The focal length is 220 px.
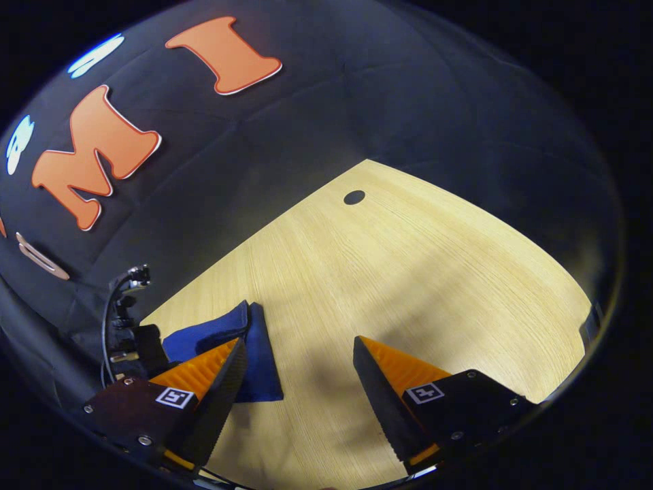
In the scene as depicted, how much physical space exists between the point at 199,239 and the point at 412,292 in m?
0.529

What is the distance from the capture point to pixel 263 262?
1.568 feet

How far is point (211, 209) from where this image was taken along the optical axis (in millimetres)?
479

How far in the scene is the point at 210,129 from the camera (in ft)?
1.156

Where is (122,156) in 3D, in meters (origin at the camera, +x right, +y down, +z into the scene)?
(-0.430, -0.230, 0.274)

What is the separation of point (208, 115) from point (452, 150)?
640 mm

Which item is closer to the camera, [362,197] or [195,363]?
[195,363]

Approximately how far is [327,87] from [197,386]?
59.4cm

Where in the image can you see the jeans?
[262,367]

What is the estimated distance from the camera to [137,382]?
50mm

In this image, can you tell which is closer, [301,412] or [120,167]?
[301,412]

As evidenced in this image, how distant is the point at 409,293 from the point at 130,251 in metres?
0.675

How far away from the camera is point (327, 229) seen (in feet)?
1.458

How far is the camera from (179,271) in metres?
0.548

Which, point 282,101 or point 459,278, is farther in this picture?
point 282,101

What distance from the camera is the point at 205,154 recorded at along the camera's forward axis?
1.262ft

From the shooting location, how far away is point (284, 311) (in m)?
0.349

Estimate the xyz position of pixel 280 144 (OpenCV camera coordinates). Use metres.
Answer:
(-0.098, -0.265, 0.447)
